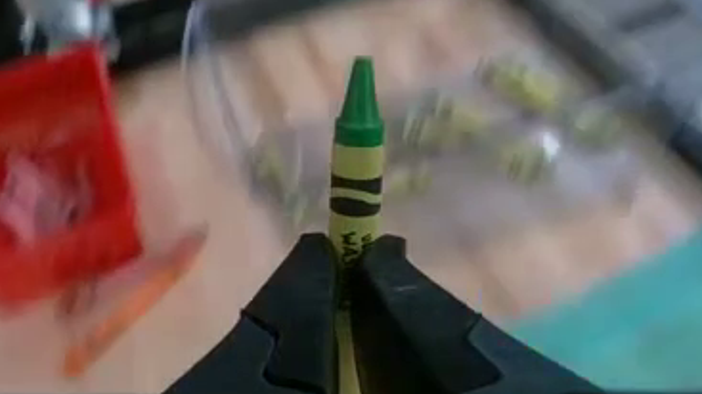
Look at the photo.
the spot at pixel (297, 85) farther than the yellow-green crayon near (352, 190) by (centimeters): 33.0
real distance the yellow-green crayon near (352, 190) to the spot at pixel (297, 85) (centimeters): 34.1
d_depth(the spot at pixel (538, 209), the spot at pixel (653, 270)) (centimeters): 8.9
